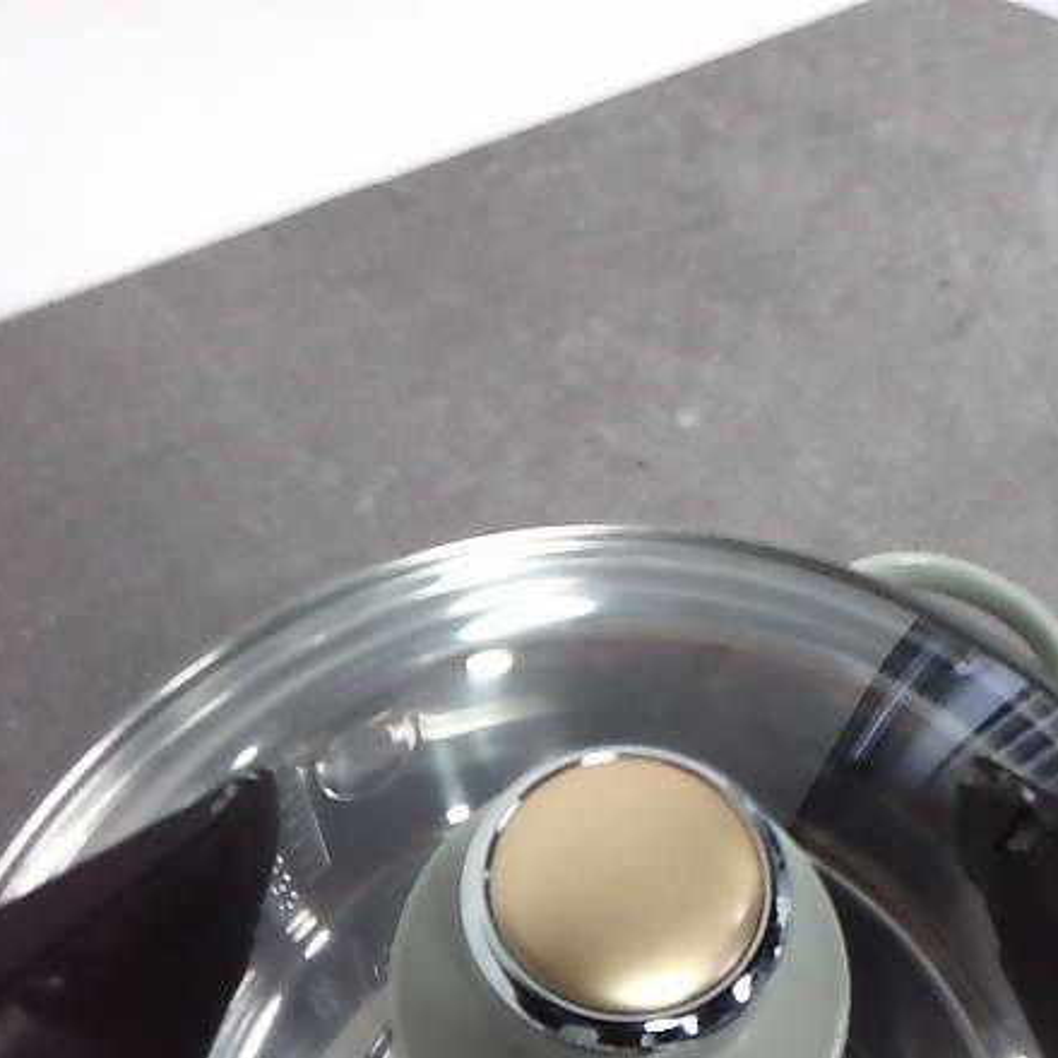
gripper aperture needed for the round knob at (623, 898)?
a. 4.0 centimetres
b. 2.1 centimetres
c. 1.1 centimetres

a.

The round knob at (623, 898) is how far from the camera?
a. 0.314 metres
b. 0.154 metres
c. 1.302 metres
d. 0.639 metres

b.

